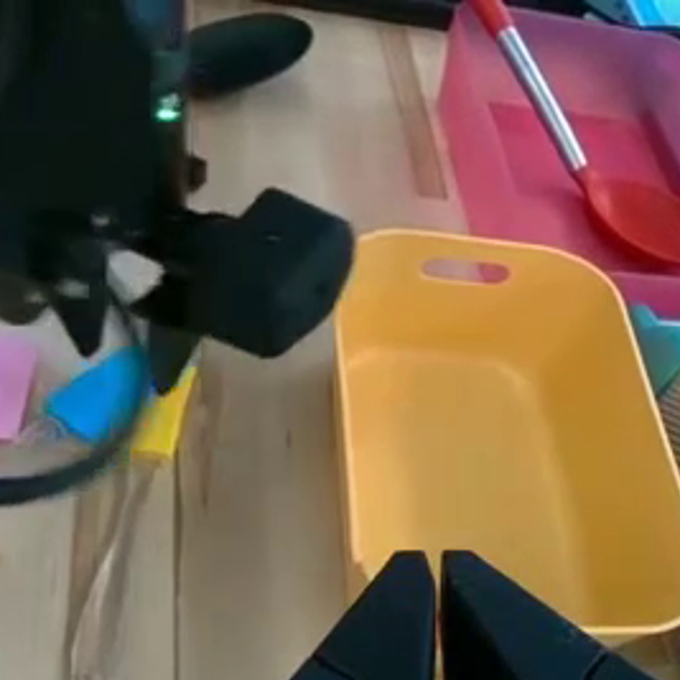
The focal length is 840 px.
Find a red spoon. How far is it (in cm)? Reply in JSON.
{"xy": [648, 217], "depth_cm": 55.8}
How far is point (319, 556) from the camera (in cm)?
38.7
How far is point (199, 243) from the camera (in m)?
0.31
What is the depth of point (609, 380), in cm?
40.7
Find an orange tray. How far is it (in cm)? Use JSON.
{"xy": [508, 462], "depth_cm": 43.8}
